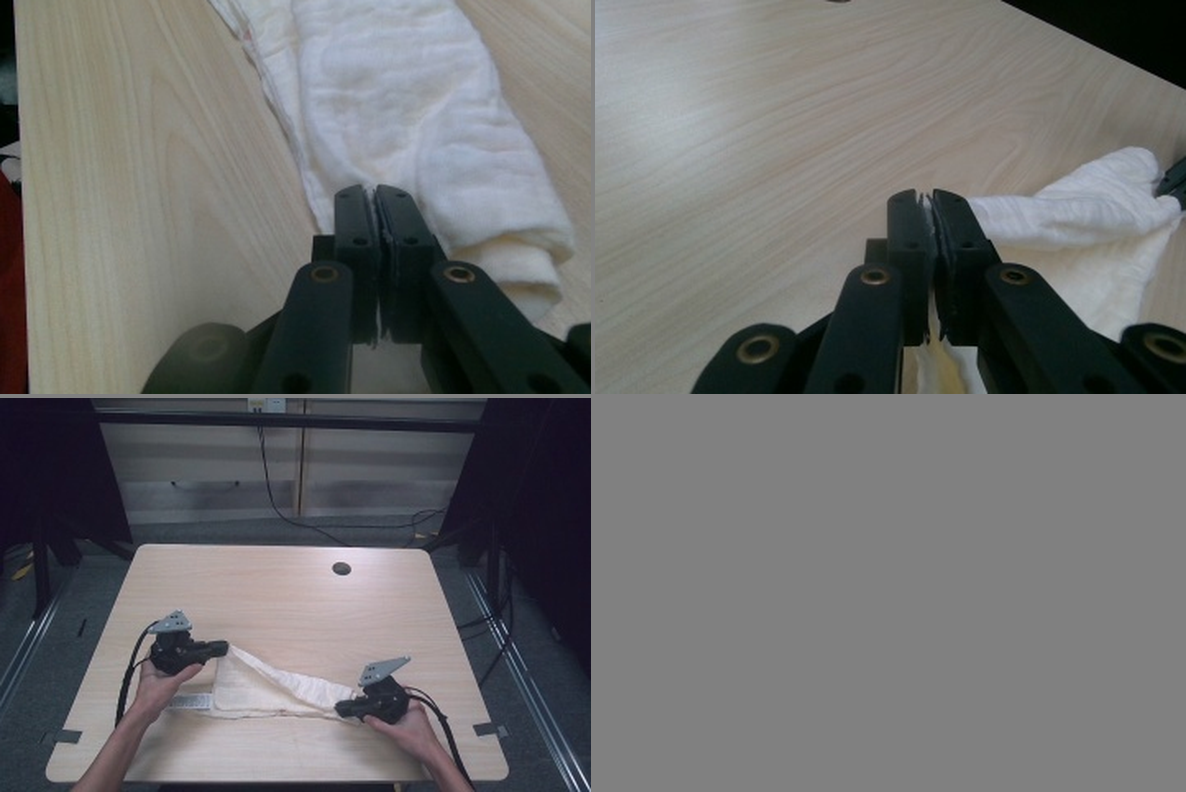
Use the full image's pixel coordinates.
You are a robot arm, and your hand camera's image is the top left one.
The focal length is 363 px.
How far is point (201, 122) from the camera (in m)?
0.15
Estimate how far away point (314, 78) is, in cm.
13.1
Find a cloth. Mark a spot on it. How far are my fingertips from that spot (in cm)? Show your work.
Where the fingertips would meet: at (366, 222), depth ≈ 11.2 cm
Cloth: at (401, 102), depth ≈ 11.0 cm
Ahead = object depth - fingertip depth = 11.0 - 11.2 = -0.2 cm
Right of the fingertips ≈ 1.1 cm
Down from the fingertips ≈ -3.7 cm
Total distance = sqrt(ahead^2 + right^2 + down^2) = sqrt((-0.2)^2 + 1.1^2 + (-3.7)^2) = 3.9 cm
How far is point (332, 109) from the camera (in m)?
0.12
